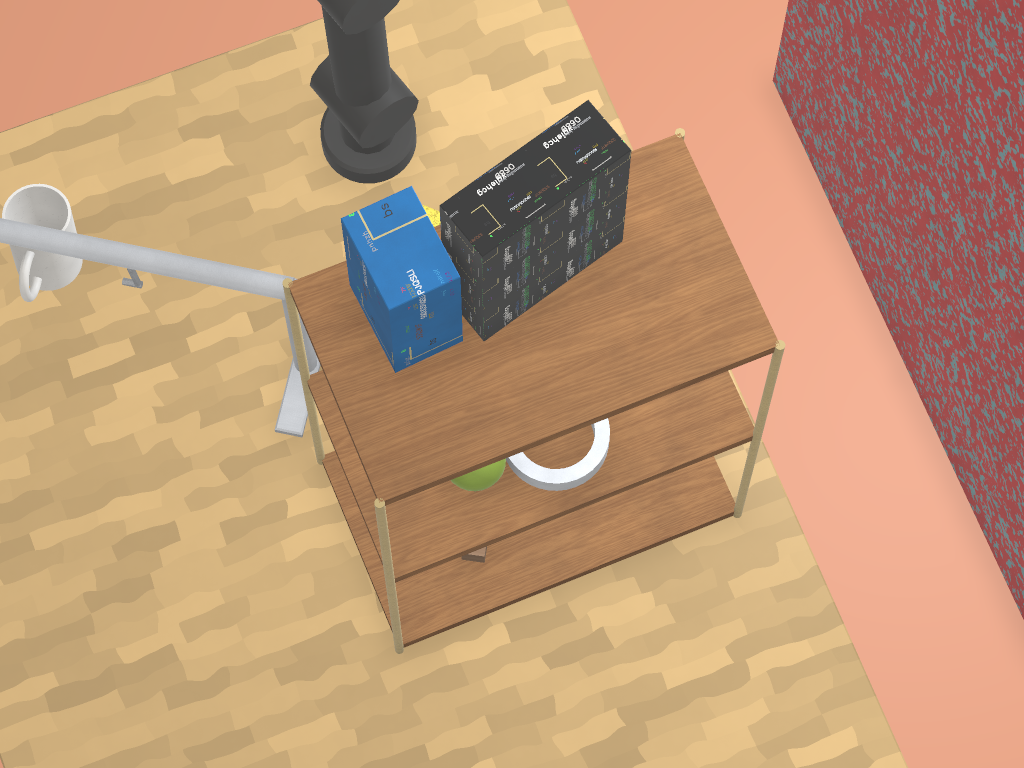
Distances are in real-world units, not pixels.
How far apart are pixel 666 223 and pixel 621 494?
1.709 ft

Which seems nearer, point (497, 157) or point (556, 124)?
point (556, 124)

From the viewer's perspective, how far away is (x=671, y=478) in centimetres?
318.6

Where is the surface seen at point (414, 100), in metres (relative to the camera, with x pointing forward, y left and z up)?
(3.197, 0.103, 0.300)

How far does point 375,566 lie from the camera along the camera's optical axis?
315.4cm

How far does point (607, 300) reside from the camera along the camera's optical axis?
270.6 cm

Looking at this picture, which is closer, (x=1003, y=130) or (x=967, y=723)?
(x=1003, y=130)

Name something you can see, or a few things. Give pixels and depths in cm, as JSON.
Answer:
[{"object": "mug", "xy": [37, 262], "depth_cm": 310.3}]

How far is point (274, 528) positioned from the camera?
318.3 cm

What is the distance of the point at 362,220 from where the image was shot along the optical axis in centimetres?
255.9

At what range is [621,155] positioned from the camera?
2528 millimetres

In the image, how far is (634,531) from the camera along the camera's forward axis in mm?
3167

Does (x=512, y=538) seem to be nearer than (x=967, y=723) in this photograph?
Yes

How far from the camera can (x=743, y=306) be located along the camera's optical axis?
270.4 cm

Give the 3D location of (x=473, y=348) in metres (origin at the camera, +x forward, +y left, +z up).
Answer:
(2.691, 0.034, 0.032)

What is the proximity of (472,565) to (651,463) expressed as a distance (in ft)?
1.022

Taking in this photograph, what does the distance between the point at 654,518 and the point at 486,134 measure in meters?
0.481

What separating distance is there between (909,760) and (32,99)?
1.463m
